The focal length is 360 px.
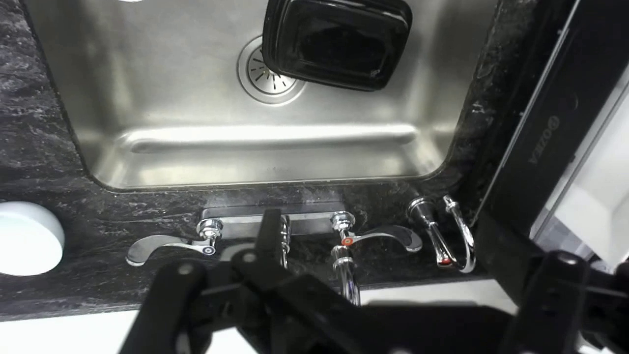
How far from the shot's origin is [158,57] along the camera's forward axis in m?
0.56

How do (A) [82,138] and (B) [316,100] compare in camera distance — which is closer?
(A) [82,138]

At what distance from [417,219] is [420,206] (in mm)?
24

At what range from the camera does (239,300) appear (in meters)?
0.11

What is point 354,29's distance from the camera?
497 mm

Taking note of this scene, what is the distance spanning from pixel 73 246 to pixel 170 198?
7.30 inches

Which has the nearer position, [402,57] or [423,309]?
[423,309]

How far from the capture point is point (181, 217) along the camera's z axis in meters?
0.56

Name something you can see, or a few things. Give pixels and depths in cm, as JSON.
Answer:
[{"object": "black container", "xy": [338, 44], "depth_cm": 51.1}, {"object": "sink", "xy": [186, 98], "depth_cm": 59.2}]

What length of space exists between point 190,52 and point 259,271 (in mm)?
524

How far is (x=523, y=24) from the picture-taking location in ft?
1.44

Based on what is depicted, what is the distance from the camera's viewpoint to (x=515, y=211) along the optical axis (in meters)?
0.49

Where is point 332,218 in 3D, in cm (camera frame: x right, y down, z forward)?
(3.2, 6.9, 63.7)

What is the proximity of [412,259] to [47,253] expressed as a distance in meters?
0.58

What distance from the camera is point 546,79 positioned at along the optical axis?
433 millimetres

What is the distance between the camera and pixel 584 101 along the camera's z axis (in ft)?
1.27

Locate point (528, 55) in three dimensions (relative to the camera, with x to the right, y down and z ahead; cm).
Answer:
(27.1, -15.6, 45.8)

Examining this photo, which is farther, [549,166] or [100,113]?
[100,113]
